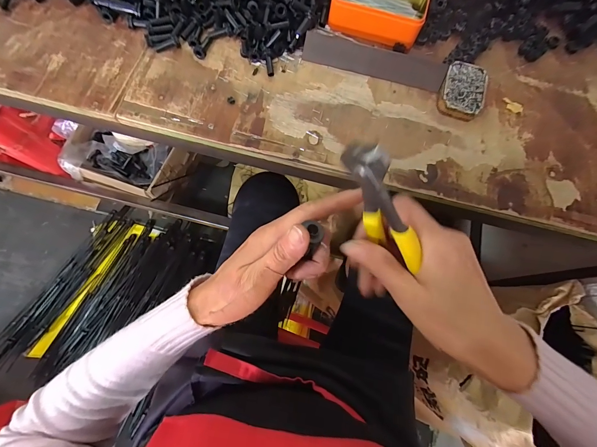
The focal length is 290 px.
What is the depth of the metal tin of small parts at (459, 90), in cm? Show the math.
Opposite edges: (472, 64), (454, 117)
Real size ≈ 8.6 cm
Size in the image = √((472 - 454)² + (117 - 64)²) = 56 px
Distance = focal length · real size / size in the image = 290 · 8.6 / 56 = 44.5 cm
